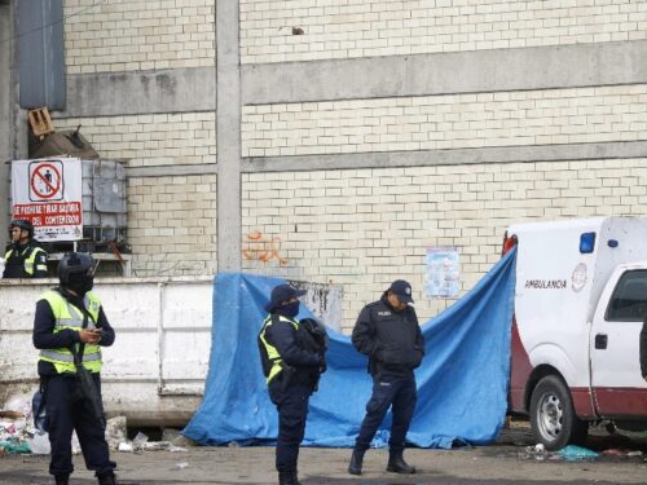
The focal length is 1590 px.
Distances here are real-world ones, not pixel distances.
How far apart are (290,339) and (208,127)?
10985 millimetres

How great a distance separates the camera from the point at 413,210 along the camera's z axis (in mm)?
21785

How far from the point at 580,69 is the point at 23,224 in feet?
25.9

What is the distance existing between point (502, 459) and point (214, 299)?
355 cm

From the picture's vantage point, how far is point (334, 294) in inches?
701

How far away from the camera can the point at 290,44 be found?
22452mm

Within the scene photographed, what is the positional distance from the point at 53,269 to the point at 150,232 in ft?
4.86

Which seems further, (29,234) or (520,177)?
(520,177)

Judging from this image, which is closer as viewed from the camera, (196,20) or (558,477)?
(558,477)

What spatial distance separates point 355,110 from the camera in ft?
72.5

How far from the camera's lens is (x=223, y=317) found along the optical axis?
16481 millimetres

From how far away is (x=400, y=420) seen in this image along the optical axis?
1381 cm

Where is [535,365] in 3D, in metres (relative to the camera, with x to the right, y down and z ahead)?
(2.08, 1.21, 15.66)

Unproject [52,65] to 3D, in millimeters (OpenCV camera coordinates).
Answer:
(-3949, -2583, 23206)

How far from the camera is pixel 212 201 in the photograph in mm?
22604

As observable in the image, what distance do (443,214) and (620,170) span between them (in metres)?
2.44

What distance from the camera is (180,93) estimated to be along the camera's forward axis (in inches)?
897

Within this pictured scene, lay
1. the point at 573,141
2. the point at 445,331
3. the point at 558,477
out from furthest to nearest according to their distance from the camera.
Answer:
the point at 573,141, the point at 445,331, the point at 558,477

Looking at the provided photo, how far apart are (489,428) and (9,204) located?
943 centimetres

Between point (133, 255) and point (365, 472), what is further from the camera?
point (133, 255)

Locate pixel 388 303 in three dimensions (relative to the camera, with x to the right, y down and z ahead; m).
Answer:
(0.57, 0.53, 13.83)

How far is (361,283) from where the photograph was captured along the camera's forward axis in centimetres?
2195

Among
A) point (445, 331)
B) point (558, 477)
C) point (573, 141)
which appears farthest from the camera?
point (573, 141)
